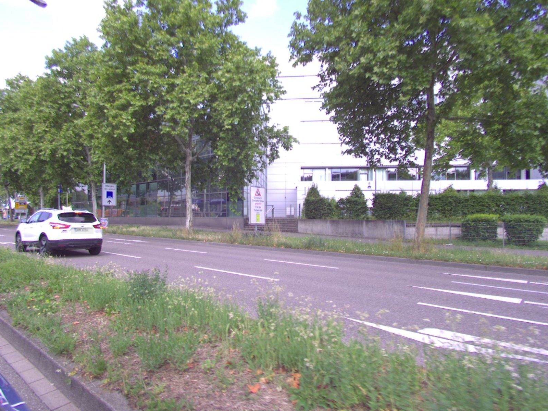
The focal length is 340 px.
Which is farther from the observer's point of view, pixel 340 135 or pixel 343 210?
pixel 340 135

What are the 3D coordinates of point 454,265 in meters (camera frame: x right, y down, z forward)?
(5.63, 1.83, 10.89)

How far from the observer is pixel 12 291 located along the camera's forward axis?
17.2 ft

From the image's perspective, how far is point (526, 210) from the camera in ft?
74.2

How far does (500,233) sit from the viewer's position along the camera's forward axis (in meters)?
19.5

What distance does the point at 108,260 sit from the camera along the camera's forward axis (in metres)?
11.3

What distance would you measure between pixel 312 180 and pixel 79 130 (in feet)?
117

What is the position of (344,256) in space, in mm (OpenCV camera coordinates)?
(2686, 1899, 13289)

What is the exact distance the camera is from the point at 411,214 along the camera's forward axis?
2298cm

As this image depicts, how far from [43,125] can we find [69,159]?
3107mm

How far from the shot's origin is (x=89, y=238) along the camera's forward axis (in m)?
9.10

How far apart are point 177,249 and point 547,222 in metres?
18.7

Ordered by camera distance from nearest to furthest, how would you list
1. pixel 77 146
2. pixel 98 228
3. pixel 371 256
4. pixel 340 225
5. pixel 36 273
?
1. pixel 36 273
2. pixel 98 228
3. pixel 371 256
4. pixel 340 225
5. pixel 77 146

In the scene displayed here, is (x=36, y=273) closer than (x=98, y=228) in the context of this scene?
Yes

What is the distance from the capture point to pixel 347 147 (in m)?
54.9

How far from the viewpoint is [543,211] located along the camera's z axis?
2264 centimetres

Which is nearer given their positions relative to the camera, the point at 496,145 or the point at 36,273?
the point at 36,273

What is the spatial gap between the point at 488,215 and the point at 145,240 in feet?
73.7

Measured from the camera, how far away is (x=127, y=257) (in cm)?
1031

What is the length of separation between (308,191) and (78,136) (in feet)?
97.0

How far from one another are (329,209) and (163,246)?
525 inches

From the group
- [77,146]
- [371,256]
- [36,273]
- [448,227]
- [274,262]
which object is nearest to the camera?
[36,273]

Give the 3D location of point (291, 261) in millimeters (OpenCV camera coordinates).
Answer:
(616, 1931, 12229)
